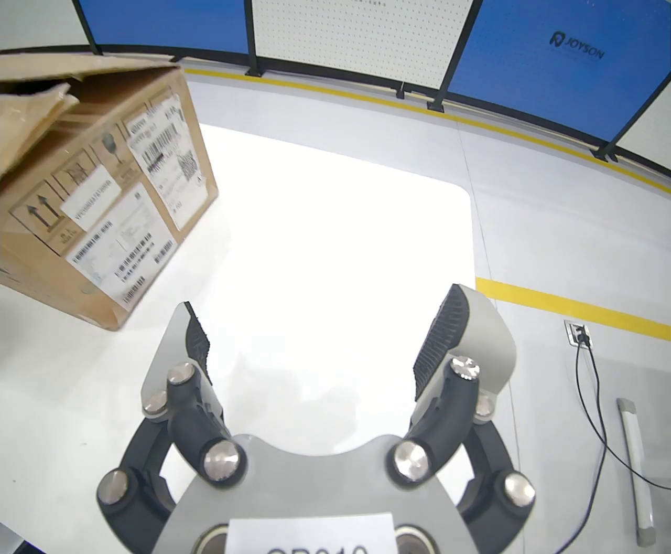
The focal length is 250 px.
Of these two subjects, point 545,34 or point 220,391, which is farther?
point 545,34

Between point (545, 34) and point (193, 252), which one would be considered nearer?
point (193, 252)

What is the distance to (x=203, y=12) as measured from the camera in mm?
1780

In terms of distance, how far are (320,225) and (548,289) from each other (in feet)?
4.210

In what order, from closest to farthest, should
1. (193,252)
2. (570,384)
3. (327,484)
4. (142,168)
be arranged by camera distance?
(327,484) < (142,168) < (193,252) < (570,384)

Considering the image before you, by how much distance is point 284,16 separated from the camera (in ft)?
5.713

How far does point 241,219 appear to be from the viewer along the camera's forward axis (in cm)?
35.7

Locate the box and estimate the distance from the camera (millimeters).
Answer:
(100, 210), 204 millimeters

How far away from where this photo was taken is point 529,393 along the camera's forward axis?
86.2 cm

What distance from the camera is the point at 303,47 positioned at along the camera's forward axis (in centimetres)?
188.7

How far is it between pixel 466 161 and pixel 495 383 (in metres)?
1.906

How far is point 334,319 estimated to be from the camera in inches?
11.41

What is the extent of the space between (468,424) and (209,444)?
0.213ft

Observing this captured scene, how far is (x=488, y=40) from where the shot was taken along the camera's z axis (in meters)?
1.580

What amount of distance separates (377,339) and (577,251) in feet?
5.315

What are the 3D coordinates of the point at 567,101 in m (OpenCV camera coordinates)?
(1.833, -1.338, 1.713)

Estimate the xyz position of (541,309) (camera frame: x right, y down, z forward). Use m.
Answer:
(0.940, 0.139, 1.070)

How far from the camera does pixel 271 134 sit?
159.0 centimetres
